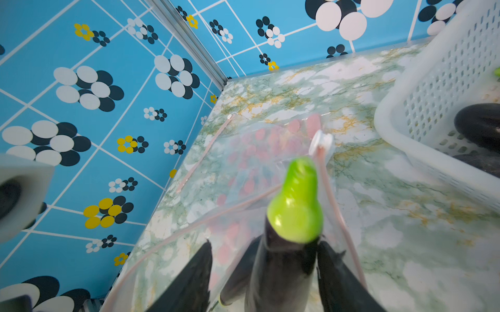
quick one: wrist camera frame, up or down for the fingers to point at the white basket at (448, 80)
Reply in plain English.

Up from the camera's view.

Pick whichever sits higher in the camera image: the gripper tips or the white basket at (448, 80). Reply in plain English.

In the camera image, the white basket at (448, 80) appears higher than the gripper tips.

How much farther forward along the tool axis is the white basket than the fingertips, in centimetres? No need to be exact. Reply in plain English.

Close to 17 cm.

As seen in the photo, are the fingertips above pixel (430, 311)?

Yes.

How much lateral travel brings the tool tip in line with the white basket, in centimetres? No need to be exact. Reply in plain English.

Should be 24 cm right.

